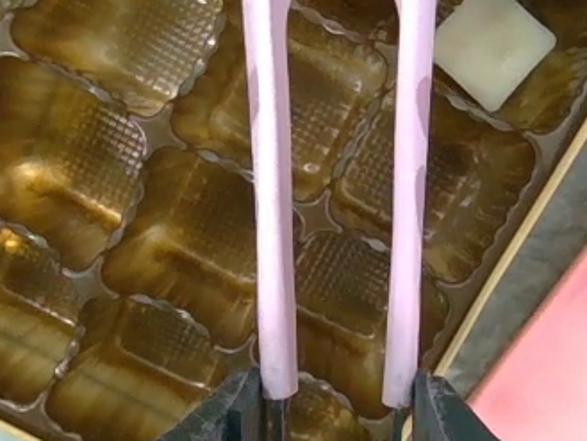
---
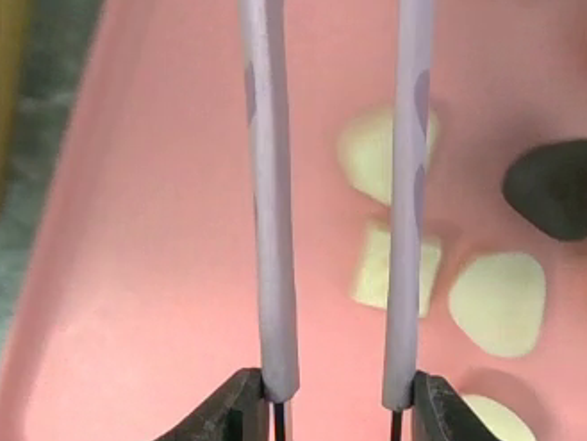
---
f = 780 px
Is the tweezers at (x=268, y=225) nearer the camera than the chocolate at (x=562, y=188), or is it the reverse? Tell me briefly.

The tweezers, I think.

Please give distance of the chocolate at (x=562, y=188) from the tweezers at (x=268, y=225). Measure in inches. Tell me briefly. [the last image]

roughly 4.8 in

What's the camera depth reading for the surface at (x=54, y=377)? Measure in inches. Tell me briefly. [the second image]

10.2 in or so.

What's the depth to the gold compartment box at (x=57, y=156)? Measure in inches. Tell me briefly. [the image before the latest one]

Approximately 9.6 in.

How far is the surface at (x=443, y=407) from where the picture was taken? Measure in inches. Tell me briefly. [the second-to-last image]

Its depth is about 4.5 in.

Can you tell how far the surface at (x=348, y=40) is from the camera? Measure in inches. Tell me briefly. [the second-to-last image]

Around 8.6 in.

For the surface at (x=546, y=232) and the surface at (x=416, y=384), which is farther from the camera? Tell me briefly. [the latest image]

I think the surface at (x=546, y=232).

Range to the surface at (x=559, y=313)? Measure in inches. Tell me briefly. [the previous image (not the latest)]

About 9.5 in from the camera.

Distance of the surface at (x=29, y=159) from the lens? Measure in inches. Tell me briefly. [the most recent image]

It's 9.9 in away.

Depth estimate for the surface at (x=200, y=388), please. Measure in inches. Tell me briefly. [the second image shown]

10.2 in or so.

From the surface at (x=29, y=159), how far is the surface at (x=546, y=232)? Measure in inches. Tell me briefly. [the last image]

Close to 6.4 in.

